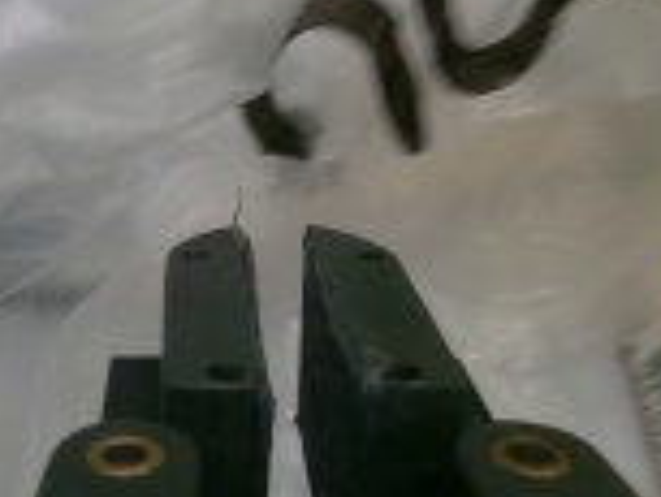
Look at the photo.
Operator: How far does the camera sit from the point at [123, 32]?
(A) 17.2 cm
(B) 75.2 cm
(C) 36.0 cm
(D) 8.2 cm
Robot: (A) 17.2 cm
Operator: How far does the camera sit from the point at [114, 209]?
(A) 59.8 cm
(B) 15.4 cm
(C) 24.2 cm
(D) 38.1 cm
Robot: (B) 15.4 cm
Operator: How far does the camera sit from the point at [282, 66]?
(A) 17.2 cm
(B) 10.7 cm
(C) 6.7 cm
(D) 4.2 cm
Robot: (A) 17.2 cm
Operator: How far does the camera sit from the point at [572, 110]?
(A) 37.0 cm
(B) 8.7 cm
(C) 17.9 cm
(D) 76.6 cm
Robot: (C) 17.9 cm
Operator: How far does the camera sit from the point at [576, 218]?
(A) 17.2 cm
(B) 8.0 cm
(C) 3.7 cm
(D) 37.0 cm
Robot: (A) 17.2 cm
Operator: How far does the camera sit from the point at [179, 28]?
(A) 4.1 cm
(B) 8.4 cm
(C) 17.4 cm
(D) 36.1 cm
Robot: (C) 17.4 cm
